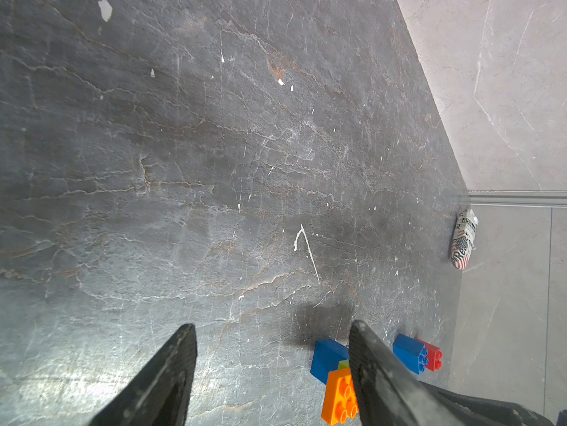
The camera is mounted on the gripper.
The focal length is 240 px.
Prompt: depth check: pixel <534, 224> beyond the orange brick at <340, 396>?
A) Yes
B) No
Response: A

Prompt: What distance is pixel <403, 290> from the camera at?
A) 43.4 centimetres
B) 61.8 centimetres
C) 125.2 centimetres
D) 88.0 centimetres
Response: A

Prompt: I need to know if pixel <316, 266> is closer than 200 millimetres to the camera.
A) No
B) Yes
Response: A

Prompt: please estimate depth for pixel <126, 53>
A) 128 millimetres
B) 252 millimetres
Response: A

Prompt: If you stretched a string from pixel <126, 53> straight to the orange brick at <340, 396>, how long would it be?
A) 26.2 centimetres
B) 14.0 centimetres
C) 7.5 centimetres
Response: A

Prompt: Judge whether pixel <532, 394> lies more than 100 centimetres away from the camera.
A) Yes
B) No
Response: B

